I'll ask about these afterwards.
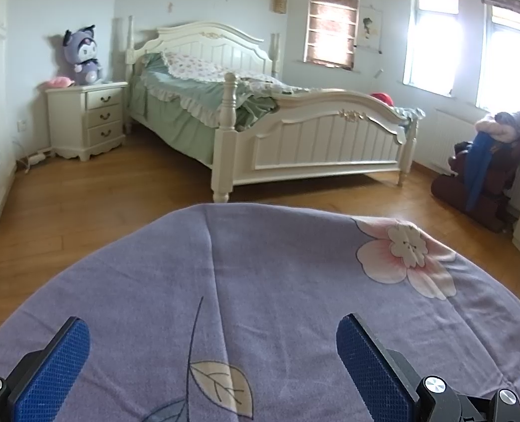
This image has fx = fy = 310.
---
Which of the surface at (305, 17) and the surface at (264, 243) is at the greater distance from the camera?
surface at (305, 17)
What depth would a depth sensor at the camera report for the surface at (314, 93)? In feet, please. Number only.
5.3
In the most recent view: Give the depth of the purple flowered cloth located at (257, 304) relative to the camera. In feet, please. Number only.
0.8
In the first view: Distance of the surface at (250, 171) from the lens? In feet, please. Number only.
5.2
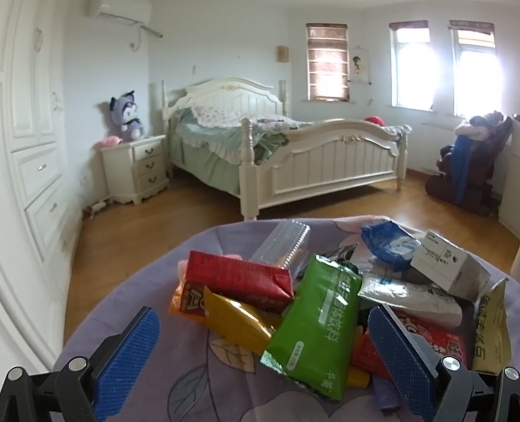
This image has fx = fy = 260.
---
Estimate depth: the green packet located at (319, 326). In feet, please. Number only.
0.6
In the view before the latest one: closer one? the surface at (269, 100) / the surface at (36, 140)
surface at (269, 100)
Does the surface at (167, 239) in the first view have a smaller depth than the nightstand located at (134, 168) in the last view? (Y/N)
Y
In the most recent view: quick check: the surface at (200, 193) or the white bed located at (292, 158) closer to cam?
white bed located at (292, 158)
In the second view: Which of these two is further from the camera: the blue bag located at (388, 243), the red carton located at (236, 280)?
blue bag
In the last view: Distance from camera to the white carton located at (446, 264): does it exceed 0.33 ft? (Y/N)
Y
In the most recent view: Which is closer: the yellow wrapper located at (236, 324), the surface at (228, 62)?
yellow wrapper located at (236, 324)
